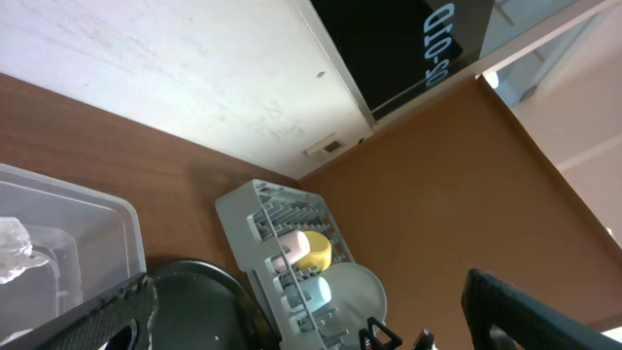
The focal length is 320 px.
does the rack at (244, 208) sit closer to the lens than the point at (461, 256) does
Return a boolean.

True

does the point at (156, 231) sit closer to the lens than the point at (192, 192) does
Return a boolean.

True

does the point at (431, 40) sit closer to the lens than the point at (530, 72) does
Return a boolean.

True

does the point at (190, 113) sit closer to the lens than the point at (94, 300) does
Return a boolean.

False

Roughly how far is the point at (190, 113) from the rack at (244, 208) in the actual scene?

Roughly 22.4 centimeters.

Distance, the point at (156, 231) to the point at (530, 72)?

My estimate is 192.3 centimeters.

